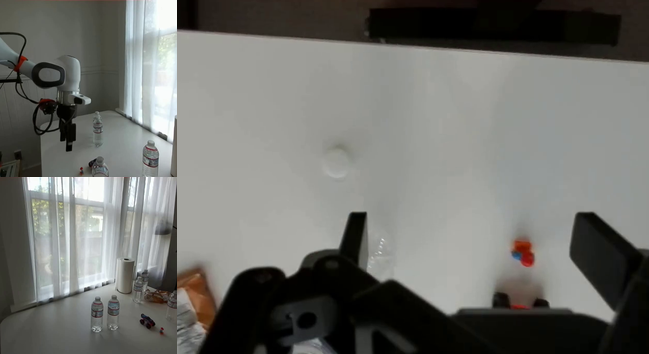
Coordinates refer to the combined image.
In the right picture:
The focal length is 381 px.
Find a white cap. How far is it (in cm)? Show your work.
Position in the image: (336, 163)
Opposite edges: (328, 175), (345, 149)
Size in the image = √((345 - 328)² + (175 - 149)²) = 31 px
Actual size ≈ 3.3 cm
Depth = focal length · actual size / size in the image = 381 · 3.3 / 31 = 40.6 cm
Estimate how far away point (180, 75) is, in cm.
39.9
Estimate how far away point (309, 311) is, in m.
0.113
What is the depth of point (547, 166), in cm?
36.8
